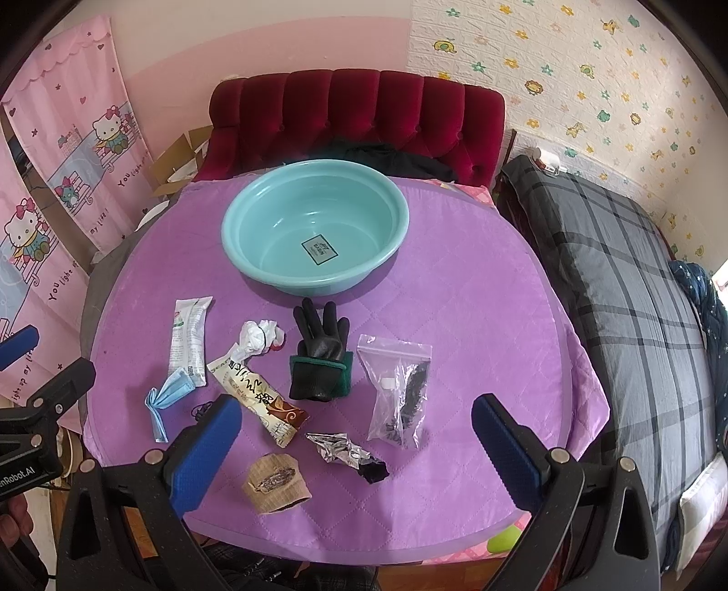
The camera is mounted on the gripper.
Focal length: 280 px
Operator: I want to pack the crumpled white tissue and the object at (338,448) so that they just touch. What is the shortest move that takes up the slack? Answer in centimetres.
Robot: About 12.0 cm.
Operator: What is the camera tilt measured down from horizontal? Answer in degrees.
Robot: About 59 deg.
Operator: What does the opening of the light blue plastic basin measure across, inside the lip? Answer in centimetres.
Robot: About 25.7 cm.
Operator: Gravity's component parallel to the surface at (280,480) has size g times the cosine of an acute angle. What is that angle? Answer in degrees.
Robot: About 59 deg.
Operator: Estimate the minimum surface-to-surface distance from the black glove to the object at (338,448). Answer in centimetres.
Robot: About 3.9 cm.
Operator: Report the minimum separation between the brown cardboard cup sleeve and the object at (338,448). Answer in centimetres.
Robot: About 2.9 cm.
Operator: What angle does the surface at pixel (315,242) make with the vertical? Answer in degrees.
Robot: About 89 deg.
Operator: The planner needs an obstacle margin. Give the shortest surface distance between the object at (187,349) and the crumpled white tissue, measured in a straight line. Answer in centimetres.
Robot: About 5.0 cm.
